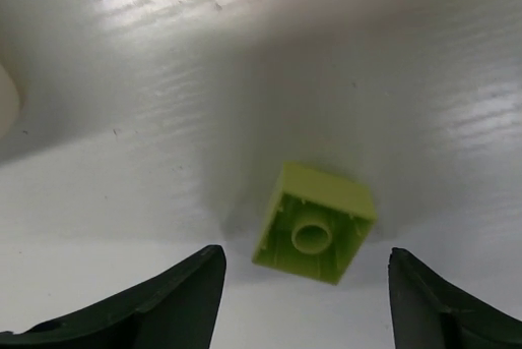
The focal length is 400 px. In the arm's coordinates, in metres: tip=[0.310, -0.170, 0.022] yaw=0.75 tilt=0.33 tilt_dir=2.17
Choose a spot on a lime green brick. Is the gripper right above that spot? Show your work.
Lime green brick: pixel (321, 216)
Spot straight below the gripper: (299, 256)
Offset right in the picture ≈ 0.008 m
Offset up in the picture ≈ 0.023 m
Picture right, in the arm's axes = (cos(yaw), sin(yaw)) = (cos(0.75), sin(0.75)) = (0.732, 0.682)
Picture up, in the arm's axes = (-sin(yaw), cos(yaw)) = (-0.682, 0.732)
Move = offset right * picture right + offset up * picture up = 0.008 * (0.732, 0.682) + 0.023 * (-0.682, 0.732) = (-0.010, 0.022) m
Target = tip + move = (0.310, -0.170) + (-0.010, 0.022) = (0.300, -0.148) m
Distance to move = sqrt((-0.010)^2 + 0.022^2) = 0.024 m
Lined up (within 0.02 m)? 0.024 >= 0.02, so no
